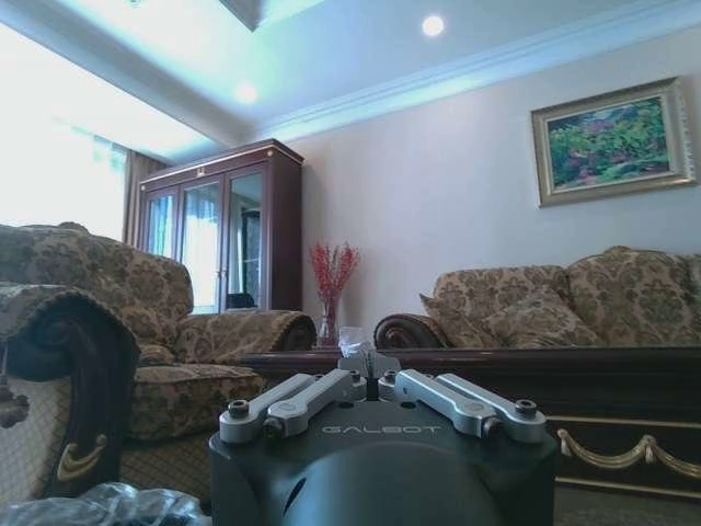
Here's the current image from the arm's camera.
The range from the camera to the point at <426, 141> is 10.3 feet.
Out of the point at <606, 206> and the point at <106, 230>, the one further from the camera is the point at <106, 230>.
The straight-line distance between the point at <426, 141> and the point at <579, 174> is 3.5 feet.
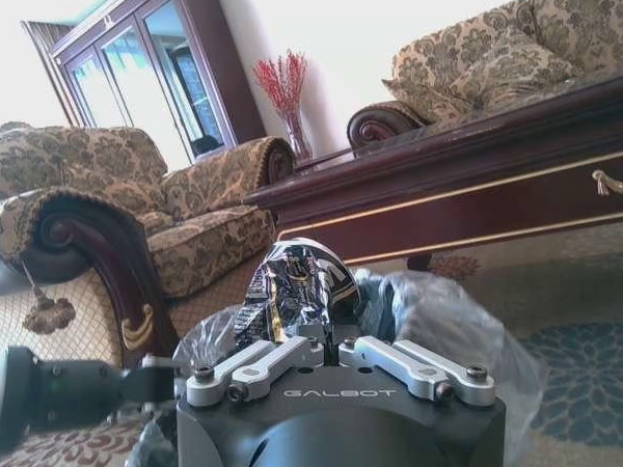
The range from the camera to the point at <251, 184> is 5.2 feet.
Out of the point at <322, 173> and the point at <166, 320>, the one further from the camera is the point at <166, 320>.
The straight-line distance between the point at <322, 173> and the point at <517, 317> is 2.1 feet.
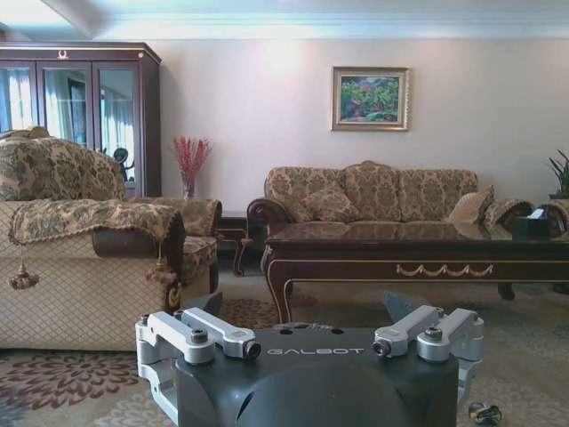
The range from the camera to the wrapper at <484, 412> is 3.6 feet.
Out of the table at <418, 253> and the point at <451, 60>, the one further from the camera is the point at <451, 60>.
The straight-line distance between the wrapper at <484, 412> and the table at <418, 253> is 2.3 feet.
